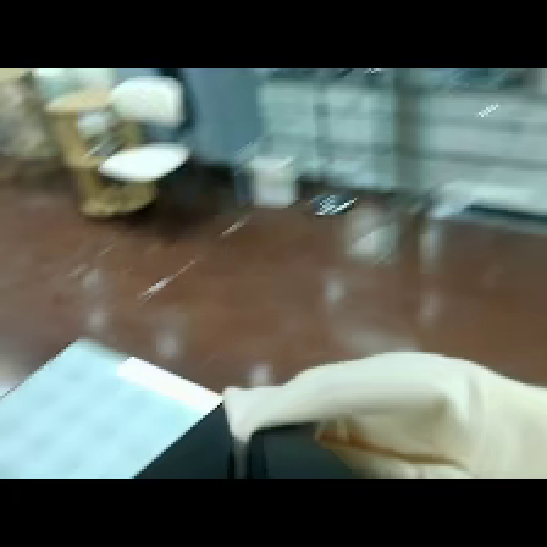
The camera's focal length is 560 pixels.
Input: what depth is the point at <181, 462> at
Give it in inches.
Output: Around 5.4 in.
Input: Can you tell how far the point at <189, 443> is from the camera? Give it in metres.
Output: Around 0.150 m.
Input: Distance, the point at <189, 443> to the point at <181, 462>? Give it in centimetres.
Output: Around 1.3 cm.
